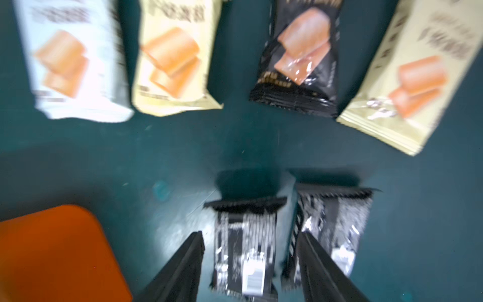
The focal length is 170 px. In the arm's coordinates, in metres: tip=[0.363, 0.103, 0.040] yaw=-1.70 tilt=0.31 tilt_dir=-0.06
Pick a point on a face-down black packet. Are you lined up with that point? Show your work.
Face-down black packet: at (245, 240)
Where the gripper would land: (244, 230)
Gap right in the picture: about 0.001 m
Gap up in the picture: about -0.008 m
Picture right, in the arm's axes = (cos(yaw), sin(yaw)) = (cos(-1.70), sin(-1.70)) = (-0.129, -0.992)
Picture up, in the arm's axes = (-sin(yaw), cos(yaw)) = (0.992, -0.129)
Move = gap right * picture right + gap up * picture up = 0.001 * (-0.129, -0.992) + (-0.008) * (0.992, -0.129) = (-0.008, 0.000) m
Goal = tip + move = (0.363, 0.103) + (-0.008, 0.000) = (0.355, 0.103) m
Length of the move = sqrt((-0.008)^2 + 0.000^2) = 0.008 m
Lined up (within 0.02 m)? 0.008 < 0.02, so yes
